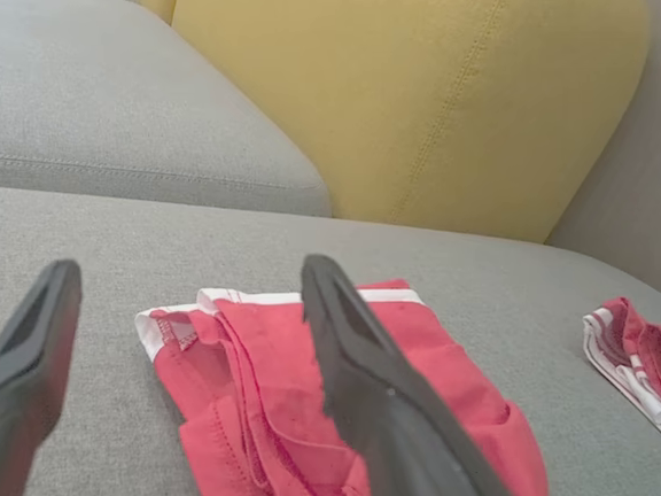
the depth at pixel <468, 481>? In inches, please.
2.7 inches
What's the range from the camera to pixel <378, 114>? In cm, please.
75.7 centimeters
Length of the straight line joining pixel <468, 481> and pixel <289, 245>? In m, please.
0.394 meters
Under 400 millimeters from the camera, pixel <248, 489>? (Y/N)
Y
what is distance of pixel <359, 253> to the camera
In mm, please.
494 millimeters
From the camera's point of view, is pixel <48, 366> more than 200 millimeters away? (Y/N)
N
